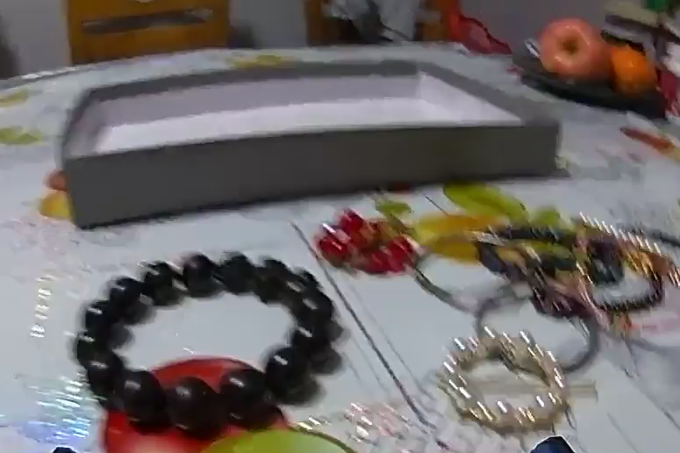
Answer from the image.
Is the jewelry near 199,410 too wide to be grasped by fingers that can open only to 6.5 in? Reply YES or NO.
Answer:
NO
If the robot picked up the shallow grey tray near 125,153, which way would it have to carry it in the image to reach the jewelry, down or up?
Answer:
Down
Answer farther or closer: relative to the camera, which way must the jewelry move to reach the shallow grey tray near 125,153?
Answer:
Farther
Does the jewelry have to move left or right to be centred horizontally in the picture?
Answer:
Right
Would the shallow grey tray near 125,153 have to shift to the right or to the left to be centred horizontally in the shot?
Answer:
Right
